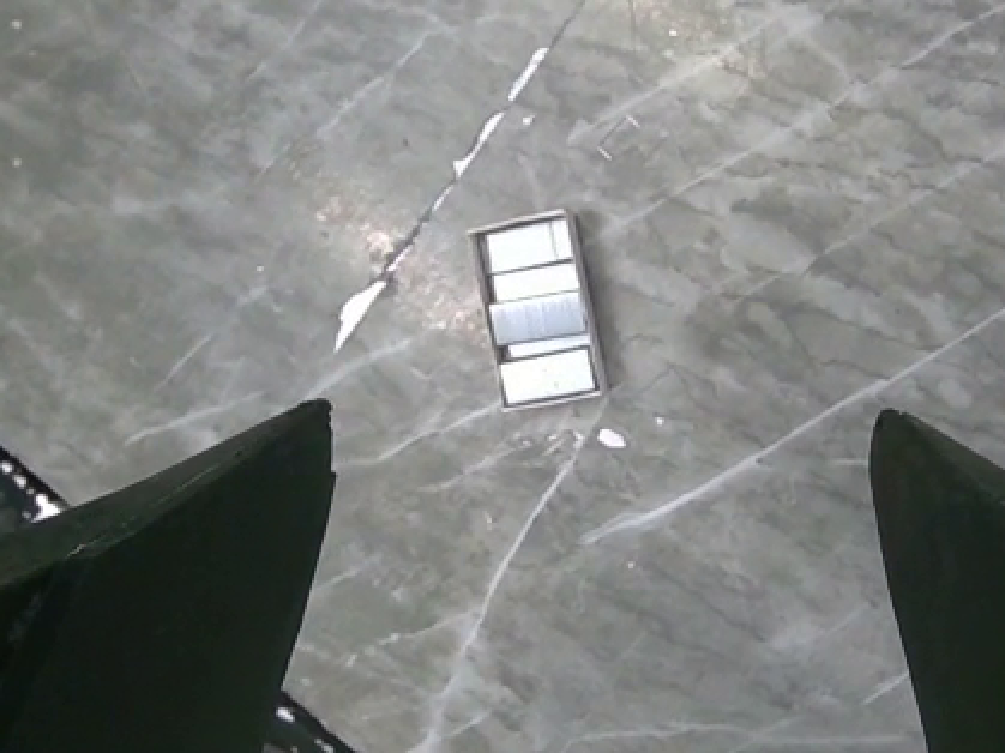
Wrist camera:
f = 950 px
depth from camera for the small box located at column 531, row 272
(A) 59.6 cm (B) 27.4 cm
=> (B) 27.4 cm
width of the small box located at column 531, row 272?
(A) 3.0 cm (B) 1.7 cm
=> (A) 3.0 cm
Compute the real length of the small box located at column 531, row 272.
(A) 20.2 cm (B) 5.3 cm (C) 10.4 cm (D) 39.3 cm
=> (B) 5.3 cm
